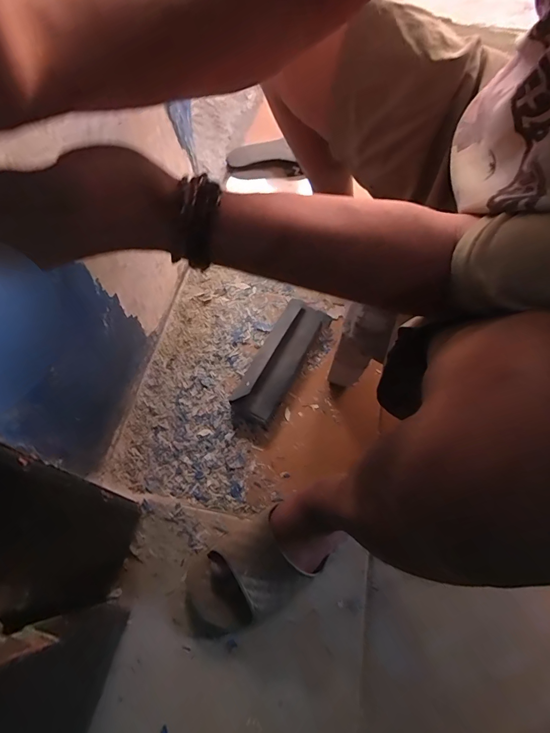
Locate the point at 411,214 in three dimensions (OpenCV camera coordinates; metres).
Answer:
(0.094, -0.105, 0.262)

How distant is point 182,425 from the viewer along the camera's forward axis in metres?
0.606

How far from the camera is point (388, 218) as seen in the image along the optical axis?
0.840ft

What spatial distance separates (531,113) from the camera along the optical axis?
0.769 feet

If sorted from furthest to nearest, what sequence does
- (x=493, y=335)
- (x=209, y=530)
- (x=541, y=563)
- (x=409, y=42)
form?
1. (x=209, y=530)
2. (x=409, y=42)
3. (x=493, y=335)
4. (x=541, y=563)

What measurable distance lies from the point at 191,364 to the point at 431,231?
476 millimetres

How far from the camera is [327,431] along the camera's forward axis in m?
0.601

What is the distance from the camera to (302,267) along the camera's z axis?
0.250 meters

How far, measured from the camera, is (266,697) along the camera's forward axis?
47.0cm

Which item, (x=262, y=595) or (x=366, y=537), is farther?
(x=262, y=595)

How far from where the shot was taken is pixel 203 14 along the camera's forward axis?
0.175m

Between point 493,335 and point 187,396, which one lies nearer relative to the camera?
point 493,335

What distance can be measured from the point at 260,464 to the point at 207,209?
443 mm

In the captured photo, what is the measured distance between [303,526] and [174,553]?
0.182 m

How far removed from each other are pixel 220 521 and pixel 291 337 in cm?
31.3

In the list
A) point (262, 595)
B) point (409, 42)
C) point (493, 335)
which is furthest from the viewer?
point (262, 595)

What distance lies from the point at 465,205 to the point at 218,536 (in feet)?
1.571

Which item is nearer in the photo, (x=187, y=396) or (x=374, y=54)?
(x=374, y=54)

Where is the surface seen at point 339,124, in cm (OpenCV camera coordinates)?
(7.2, -27.2, 42.6)

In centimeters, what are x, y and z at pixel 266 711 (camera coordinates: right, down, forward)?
(-1.0, 41.6, 45.7)

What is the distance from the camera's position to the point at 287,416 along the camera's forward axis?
62.1cm

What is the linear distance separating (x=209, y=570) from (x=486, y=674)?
40.9 cm

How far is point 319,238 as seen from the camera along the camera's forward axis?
243 mm
